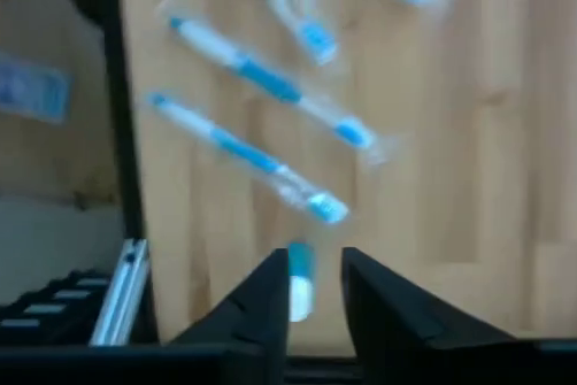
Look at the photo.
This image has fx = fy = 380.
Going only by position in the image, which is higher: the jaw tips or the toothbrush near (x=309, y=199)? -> the toothbrush near (x=309, y=199)
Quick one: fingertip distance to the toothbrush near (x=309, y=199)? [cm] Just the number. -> 19.3
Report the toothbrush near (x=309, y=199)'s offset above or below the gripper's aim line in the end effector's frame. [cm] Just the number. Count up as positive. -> -4.7
